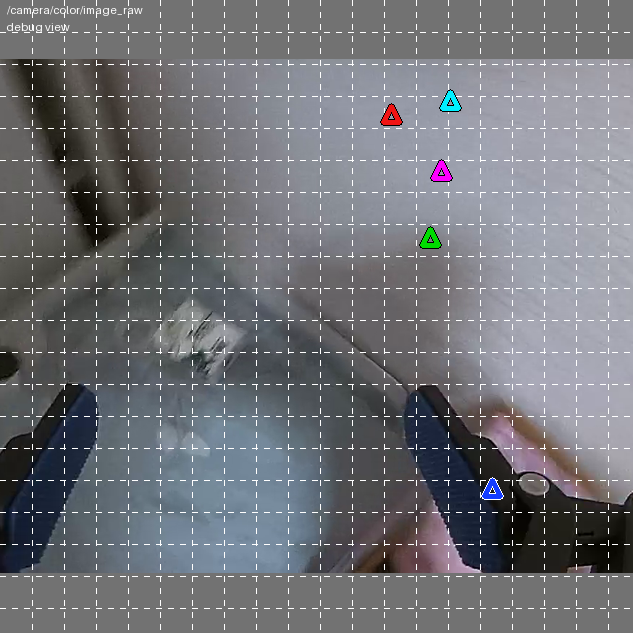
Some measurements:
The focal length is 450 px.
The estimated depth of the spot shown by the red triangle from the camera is 17.5 centimeters.
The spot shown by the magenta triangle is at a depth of 17.8 centimeters.
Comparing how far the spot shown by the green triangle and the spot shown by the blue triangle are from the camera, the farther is the spot shown by the green triangle.
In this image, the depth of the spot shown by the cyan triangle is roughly 15.1 centimeters.
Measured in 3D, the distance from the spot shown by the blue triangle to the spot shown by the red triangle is 15.3 centimeters.
